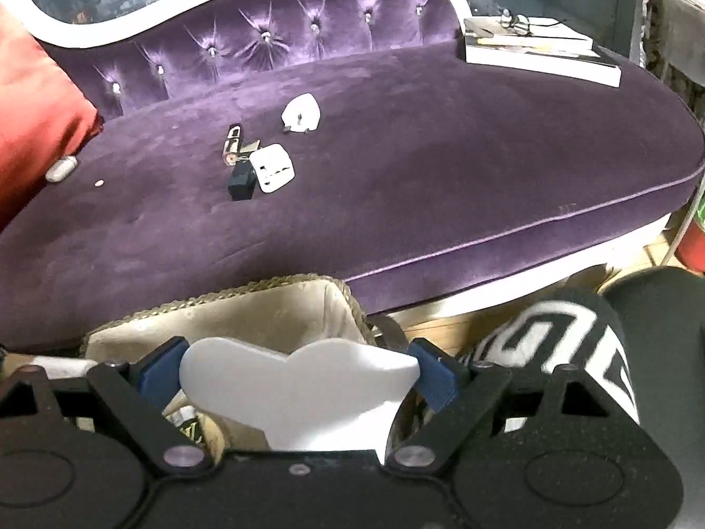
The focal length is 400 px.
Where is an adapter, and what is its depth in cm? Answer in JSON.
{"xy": [273, 169], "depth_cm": 36.2}
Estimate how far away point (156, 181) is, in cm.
43.6
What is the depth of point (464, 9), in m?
0.646
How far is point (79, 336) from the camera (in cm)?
30.3
